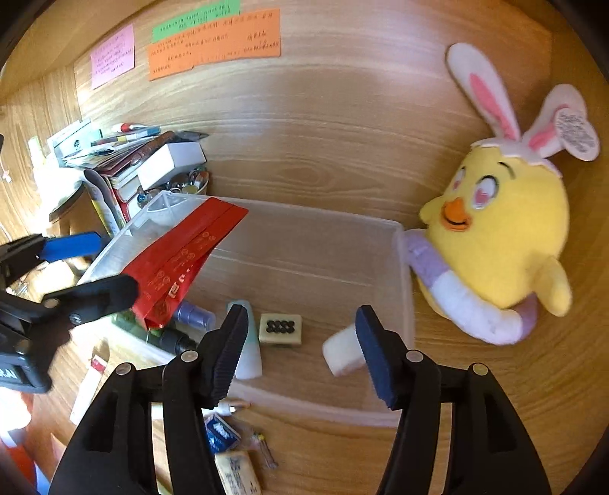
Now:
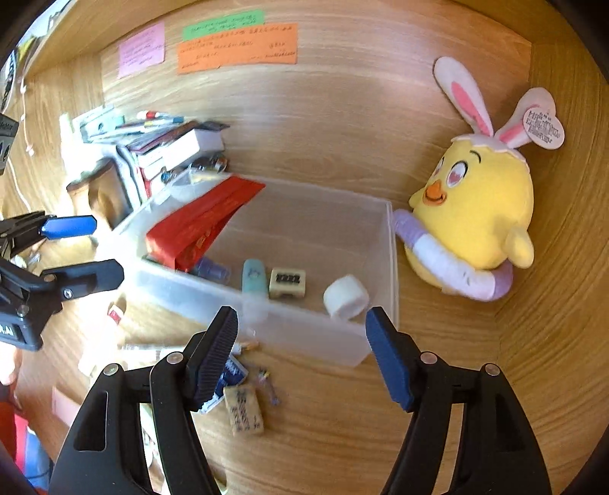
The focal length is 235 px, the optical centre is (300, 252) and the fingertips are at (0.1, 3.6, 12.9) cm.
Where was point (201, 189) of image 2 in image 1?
[180, 212]
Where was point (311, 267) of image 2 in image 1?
[307, 308]
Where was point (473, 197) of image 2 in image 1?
[506, 225]
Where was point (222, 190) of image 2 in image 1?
[201, 214]
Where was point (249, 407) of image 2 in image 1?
[244, 473]
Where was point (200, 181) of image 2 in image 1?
[178, 203]
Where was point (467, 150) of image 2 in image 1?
[496, 161]
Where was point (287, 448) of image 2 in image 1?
out of view
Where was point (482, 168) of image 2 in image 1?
[516, 186]
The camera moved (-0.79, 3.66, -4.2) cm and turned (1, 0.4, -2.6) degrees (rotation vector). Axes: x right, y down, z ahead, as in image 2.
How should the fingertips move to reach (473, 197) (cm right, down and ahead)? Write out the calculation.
In image 1: (506, 225)
Lens distortion: too large to triangulate
Depth: about 15.8 cm
Right of the camera: about 14.9 cm
Down from the camera: about -4.7 cm
Offset = (right, down, depth) - fingertips = (14.9, -4.7, 15.8) - (0.1, 3.6, 12.9) = (14.8, -8.3, 2.9) cm
Between the fingers? no
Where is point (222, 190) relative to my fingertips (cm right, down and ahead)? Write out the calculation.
In image 1: (201, 214)
Lens distortion: too large to triangulate
Depth: about 23.6 cm
Right of the camera: about -8.4 cm
Down from the camera: about -6.7 cm
Offset = (right, down, depth) - fingertips = (-8.4, -6.7, 23.6) - (0.1, 3.6, 12.9) = (-8.5, -10.3, 10.7) cm
Between the fingers? no
